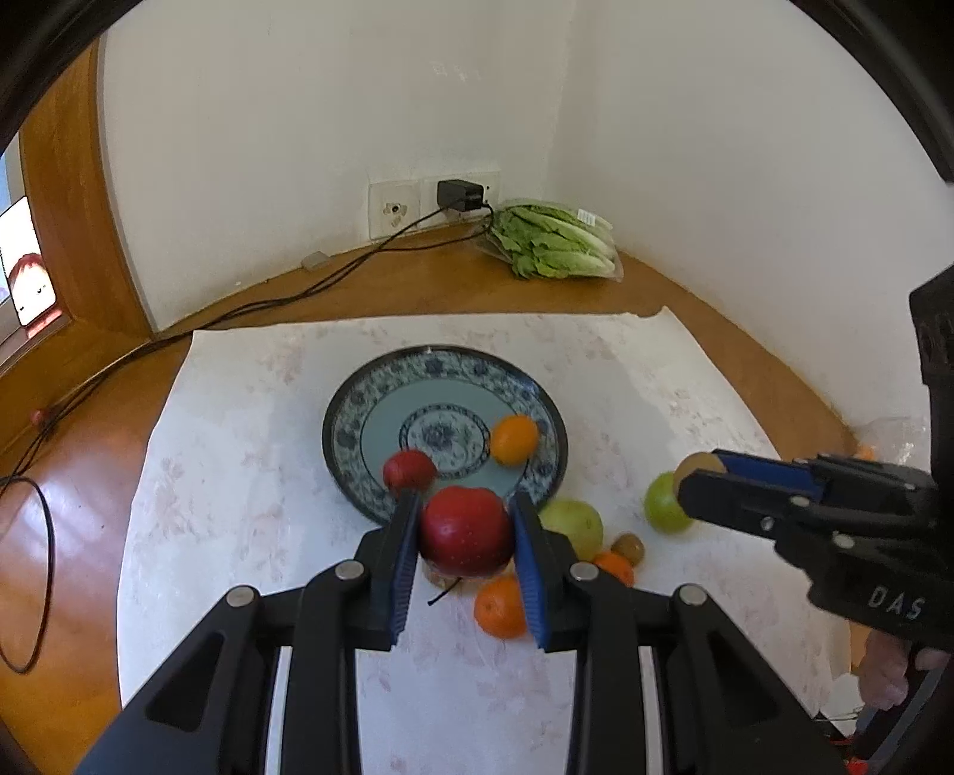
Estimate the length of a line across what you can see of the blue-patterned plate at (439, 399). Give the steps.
Real size: about 17.6 cm
Edge pixels: (322, 443), (560, 416)
Size in the image = sqrt((560 - 322)^2 + (443 - 416)^2) = 240 px
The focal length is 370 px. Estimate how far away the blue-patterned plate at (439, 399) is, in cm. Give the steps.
Depth = focal length * real size / size in the image = 370 * 17.6 / 240 = 27.1 cm
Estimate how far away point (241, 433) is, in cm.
25.2
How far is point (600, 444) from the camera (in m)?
0.287
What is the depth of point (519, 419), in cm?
25.0
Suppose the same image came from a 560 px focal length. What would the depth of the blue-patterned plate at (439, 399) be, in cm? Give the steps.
Depth = focal length * real size / size in the image = 560 * 17.6 / 240 = 41.1 cm
